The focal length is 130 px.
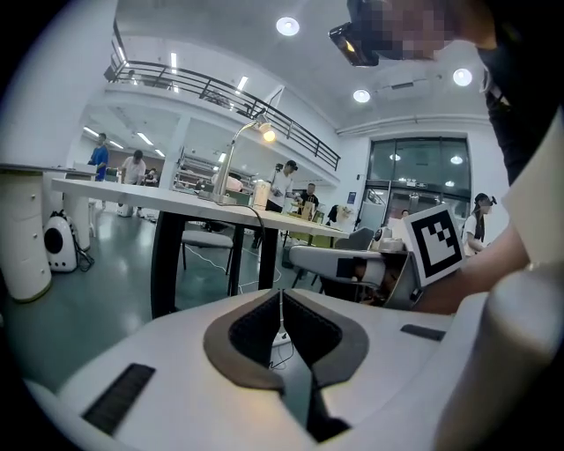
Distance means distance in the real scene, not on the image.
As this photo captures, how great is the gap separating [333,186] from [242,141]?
377.2cm

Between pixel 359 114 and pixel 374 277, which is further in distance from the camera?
pixel 359 114

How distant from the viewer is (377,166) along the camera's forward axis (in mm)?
4058

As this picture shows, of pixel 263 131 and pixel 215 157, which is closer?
pixel 263 131

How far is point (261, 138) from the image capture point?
3.018 metres

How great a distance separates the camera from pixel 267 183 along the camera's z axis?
2.638ft

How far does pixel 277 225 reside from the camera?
0.239 m

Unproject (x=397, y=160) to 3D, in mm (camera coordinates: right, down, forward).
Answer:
(3953, -2183, 3441)

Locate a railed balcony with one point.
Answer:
(220, 89)

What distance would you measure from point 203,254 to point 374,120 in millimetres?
6469

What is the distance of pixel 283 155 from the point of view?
3.491 metres

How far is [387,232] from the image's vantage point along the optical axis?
14.5cm

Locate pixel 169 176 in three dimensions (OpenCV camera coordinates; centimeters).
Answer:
(-226.6, -96.9, 213.3)

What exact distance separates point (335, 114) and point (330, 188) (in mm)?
3158

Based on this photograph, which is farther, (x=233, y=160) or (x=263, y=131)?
(x=233, y=160)

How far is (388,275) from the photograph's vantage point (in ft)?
0.359

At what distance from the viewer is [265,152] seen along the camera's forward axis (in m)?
3.580

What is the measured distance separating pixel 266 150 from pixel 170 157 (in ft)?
7.727
